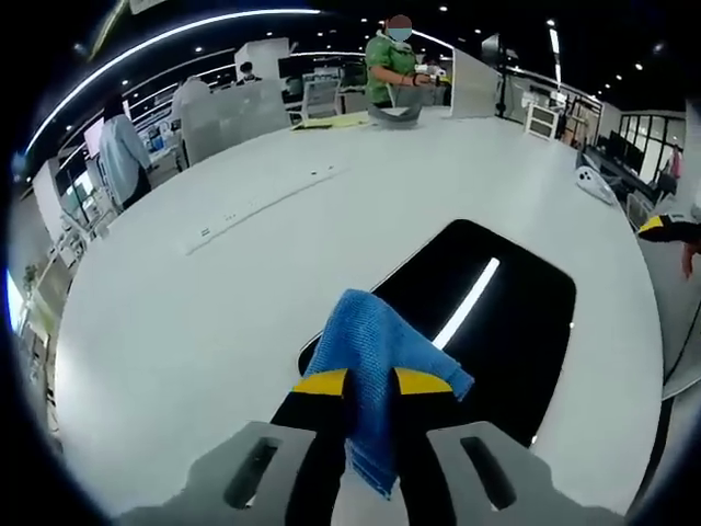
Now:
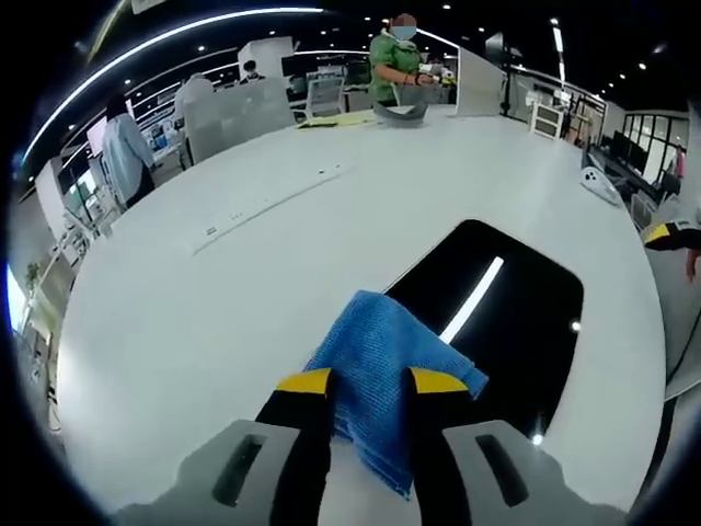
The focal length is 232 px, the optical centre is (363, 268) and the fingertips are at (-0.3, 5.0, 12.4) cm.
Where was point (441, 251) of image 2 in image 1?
[432, 251]
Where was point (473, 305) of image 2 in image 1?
[470, 305]
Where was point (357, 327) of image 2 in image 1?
[346, 326]
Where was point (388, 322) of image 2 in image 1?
[376, 322]
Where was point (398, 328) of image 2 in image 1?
[386, 327]
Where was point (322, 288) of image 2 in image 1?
[312, 287]
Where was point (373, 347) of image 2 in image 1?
[361, 346]
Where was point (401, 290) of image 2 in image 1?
[389, 289]
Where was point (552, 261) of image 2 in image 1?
[545, 262]
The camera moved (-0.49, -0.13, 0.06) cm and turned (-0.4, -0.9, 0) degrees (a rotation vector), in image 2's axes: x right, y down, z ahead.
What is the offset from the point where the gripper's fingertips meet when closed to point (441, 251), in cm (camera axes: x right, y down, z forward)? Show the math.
Same point in image 1: (432, 251)
Lens distortion: small
Without the rotation = (432, 251) rotated by (0.4, 0.9, 0) degrees = (436, 249)
Parallax in x = 436 - 441 = -5 px, too small to triangulate
Depth ≈ 20.1 cm
Right of the camera ≈ 7.1 cm
Down from the camera ≈ -1.5 cm
From the fingertips = (right, down, depth) - fingertips = (7.1, -1.5, 20.1) - (-0.3, 5.0, 12.4) = (7.4, -6.5, 7.7) cm
Between the fingers? no
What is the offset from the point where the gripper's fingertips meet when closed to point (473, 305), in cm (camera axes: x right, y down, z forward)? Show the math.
Same point in image 1: (470, 305)
Lens distortion: small
Without the rotation = (470, 305) rotated by (0.4, 0.9, 0) degrees = (474, 304)
Parallax in x = 474 - 473 = 1 px, too small to triangulate
Depth ≈ 16.0 cm
Right of the camera ≈ 8.3 cm
Down from the camera ≈ 2.8 cm
From the fingertips = (right, down, depth) - fingertips = (8.3, 2.8, 16.0) - (-0.3, 5.0, 12.4) = (8.6, -2.2, 3.6) cm
Between the fingers? no
